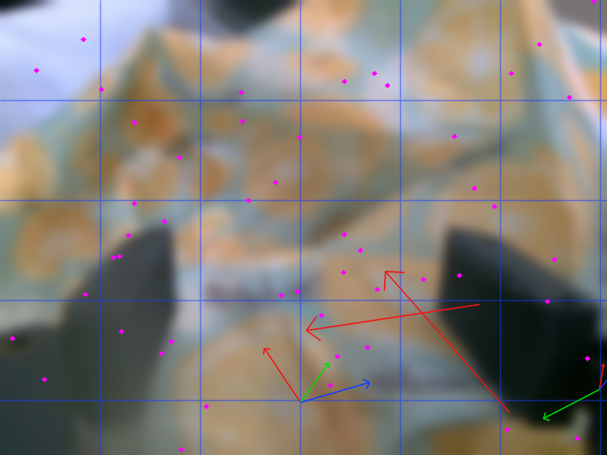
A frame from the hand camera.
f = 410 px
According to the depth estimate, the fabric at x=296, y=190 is 191 mm from the camera.
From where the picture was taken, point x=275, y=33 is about 184 mm away.
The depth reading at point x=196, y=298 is 111 mm.
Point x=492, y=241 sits 96 mm from the camera.
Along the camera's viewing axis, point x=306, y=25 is 184 mm out.
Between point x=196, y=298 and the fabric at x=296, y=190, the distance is 92 mm.
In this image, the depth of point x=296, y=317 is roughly 113 mm.
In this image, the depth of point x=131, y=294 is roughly 70 mm.
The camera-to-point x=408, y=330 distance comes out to 104 mm.
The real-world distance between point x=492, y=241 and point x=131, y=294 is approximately 78 mm.
